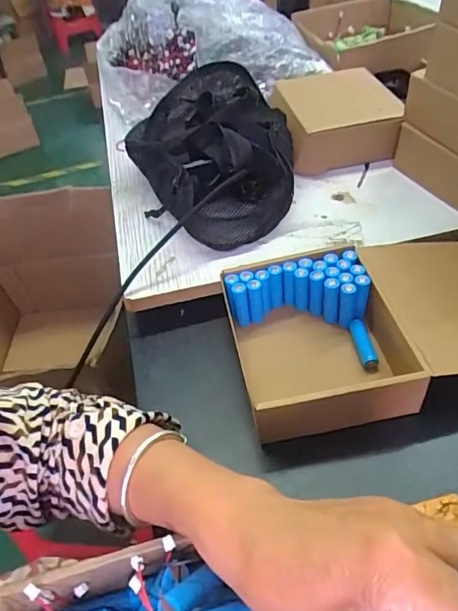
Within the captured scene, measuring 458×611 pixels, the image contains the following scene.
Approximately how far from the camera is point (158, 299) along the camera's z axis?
1.494ft

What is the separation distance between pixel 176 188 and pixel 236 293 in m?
0.140

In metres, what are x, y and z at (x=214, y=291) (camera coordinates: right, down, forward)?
(-0.014, -0.014, 0.462)

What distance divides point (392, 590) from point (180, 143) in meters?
0.480

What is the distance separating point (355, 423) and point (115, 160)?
19.51 inches

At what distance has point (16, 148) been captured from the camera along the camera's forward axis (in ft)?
7.622

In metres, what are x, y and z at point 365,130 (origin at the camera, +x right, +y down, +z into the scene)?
(0.164, -0.211, 0.557)

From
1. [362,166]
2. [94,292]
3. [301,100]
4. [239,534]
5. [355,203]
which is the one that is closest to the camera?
[239,534]

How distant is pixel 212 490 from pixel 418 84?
501mm

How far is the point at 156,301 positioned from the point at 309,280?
150 mm

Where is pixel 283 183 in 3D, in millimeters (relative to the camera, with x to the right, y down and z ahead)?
(61, -135, 510)

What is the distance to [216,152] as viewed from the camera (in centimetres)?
49.9

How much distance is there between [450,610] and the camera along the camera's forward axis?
0.512ft

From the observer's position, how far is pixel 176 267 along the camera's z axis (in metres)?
0.476

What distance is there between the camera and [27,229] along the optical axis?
0.747m

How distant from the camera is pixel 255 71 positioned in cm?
72.8

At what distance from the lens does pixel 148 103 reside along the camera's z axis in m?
0.682

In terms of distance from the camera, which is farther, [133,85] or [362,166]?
[133,85]

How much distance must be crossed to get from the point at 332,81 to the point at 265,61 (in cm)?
10.6

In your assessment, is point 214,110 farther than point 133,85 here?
No

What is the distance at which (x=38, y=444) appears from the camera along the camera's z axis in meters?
0.305

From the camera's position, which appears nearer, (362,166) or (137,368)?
(137,368)

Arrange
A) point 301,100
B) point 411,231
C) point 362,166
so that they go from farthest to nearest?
point 301,100, point 362,166, point 411,231
